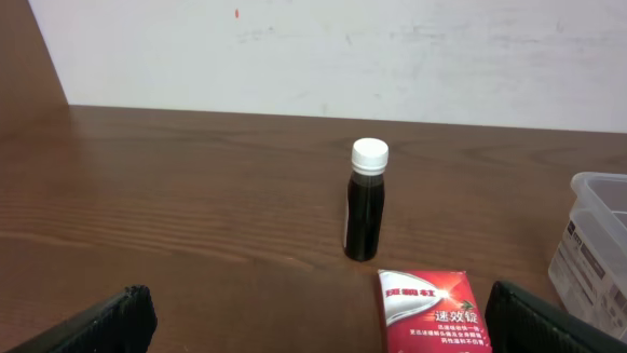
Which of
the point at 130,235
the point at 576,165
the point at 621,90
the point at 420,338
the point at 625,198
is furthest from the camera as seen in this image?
the point at 621,90

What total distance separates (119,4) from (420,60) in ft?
1.62

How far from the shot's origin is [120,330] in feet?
0.26

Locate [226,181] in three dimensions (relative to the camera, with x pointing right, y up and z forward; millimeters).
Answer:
(-112, -7, 448)

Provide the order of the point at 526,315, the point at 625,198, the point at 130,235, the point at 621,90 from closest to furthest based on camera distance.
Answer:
1. the point at 526,315
2. the point at 625,198
3. the point at 130,235
4. the point at 621,90

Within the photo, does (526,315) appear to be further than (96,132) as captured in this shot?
No

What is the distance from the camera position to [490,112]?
1.923 feet

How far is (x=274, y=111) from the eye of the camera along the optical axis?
63.1 centimetres

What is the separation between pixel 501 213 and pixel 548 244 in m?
0.06

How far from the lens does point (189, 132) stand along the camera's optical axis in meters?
0.57

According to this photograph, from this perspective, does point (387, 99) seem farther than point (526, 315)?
Yes

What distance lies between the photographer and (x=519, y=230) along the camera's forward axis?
372 millimetres

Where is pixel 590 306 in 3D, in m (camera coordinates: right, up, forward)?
(0.203, -0.095, 0.255)

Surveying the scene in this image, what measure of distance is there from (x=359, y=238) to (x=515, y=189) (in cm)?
24.6

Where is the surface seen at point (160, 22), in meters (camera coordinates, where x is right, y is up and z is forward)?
(-0.252, 0.253, 0.570)

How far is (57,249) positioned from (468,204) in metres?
0.44

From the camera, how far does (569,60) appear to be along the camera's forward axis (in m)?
0.53

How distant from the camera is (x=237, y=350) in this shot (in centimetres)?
25.7

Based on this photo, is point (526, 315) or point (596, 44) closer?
point (526, 315)

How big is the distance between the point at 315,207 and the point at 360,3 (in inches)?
12.71

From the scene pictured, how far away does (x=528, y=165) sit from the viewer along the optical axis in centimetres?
48.8

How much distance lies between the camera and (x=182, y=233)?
1.197ft

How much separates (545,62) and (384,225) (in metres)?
0.39
